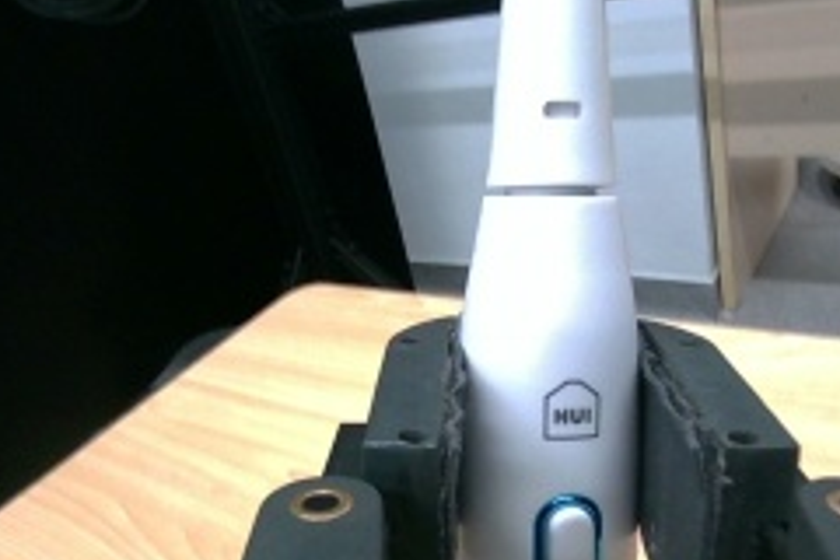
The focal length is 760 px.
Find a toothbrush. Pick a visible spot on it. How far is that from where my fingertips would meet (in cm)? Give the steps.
Where the fingertips would meet: at (538, 379), depth: about 11.2 cm
Toothbrush: at (551, 442), depth: about 9.1 cm
Forward = object depth - fingertip depth = 9.1 - 11.2 = -2.1 cm
Right of the fingertips: about 0.0 cm
Down from the fingertips: about 0.6 cm
Total distance = sqrt(forward^2 + right^2 + down^2) = sqrt((-2.1)^2 + 0.0^2 + 0.6^2) = 2.2 cm
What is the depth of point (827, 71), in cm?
121.2
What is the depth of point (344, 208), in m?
1.490
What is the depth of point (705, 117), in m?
1.319
